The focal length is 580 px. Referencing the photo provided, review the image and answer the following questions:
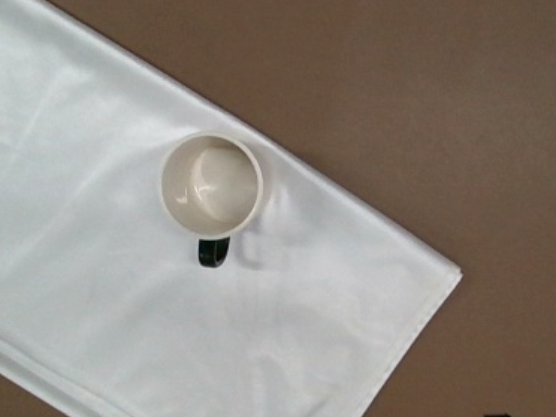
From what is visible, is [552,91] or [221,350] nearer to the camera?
[552,91]

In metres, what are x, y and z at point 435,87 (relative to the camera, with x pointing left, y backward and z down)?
(-0.158, -0.568, -0.122)

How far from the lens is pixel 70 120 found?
2.045 feet

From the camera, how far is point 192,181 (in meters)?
0.61

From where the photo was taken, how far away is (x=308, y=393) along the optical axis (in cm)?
60.3

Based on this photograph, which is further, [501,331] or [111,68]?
[111,68]

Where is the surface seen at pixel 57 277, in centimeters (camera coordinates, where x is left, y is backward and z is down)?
(22.8, -63.4, 7.2)

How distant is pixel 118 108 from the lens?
0.61 metres

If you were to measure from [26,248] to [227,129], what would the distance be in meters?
0.25

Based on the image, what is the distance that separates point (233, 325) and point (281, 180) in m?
0.16

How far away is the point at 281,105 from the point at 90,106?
0.20m

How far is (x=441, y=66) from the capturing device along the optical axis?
0.57m

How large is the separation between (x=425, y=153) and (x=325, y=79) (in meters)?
0.12

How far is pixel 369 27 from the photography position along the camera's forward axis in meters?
0.57

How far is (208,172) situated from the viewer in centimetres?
60.5

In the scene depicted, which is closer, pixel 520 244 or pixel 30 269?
pixel 520 244

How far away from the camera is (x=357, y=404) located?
23.48 inches

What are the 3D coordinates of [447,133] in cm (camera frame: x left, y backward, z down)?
(-17.1, -56.9, -7.6)

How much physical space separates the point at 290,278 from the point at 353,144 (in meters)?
0.15

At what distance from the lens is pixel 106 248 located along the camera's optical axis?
0.63m

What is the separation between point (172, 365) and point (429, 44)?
42.4cm
